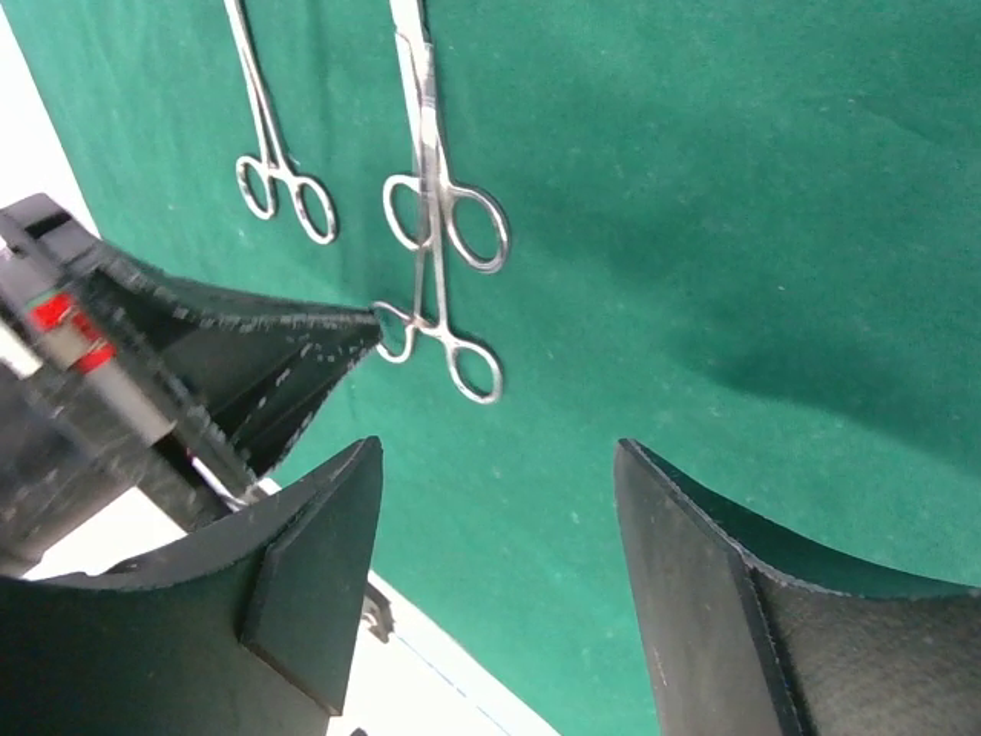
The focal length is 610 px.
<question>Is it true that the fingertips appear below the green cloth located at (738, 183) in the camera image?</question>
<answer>Yes.</answer>
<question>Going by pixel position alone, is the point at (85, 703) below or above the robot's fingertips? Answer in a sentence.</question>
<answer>In the 2D image, the point at (85, 703) is below the robot's fingertips.</answer>
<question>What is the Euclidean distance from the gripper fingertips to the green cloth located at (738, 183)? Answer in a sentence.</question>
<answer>The gap between the jaw tips and the green cloth is about 8.3 cm.</answer>
